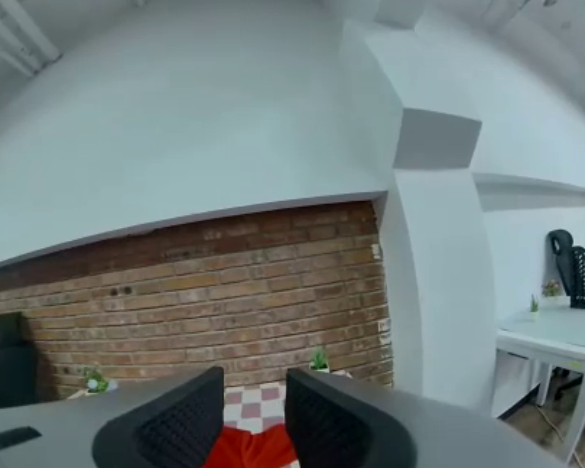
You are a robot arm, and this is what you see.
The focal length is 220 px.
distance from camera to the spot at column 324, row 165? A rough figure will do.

Its depth is about 31 in.

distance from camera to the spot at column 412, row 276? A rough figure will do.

Its depth is about 28 in.

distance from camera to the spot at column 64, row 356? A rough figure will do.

Its depth is about 23 in.

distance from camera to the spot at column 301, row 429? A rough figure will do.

Its depth is about 3 in.

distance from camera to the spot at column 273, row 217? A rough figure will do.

Its depth is about 34 in.

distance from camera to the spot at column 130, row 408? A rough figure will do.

Its depth is about 2 in.

